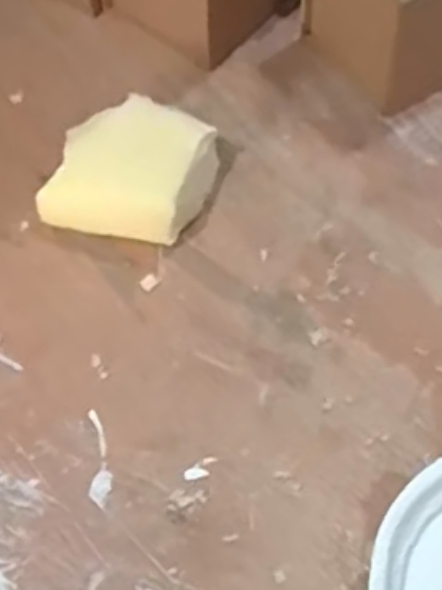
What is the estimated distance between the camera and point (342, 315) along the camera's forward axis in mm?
617

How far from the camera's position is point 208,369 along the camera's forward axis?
1.948 feet

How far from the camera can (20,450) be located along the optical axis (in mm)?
568

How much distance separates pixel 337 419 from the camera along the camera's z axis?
1.891 feet

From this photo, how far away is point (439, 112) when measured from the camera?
71.8cm

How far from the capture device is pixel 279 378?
1.941ft

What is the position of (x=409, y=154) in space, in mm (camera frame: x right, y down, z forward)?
(144, -106, 696)

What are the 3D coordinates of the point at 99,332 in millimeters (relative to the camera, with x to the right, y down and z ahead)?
(-79, 25, 605)

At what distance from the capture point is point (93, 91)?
2.387 feet

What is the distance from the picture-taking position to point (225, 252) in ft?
2.118

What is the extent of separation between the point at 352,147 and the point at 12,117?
0.257 m

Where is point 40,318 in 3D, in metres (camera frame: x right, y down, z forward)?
(-0.118, 0.017, 0.611)

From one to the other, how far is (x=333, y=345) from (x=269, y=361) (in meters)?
0.045

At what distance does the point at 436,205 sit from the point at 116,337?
254 mm

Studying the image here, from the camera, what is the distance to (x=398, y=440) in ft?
1.866

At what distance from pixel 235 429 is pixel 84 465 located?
95mm

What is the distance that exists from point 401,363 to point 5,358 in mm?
258
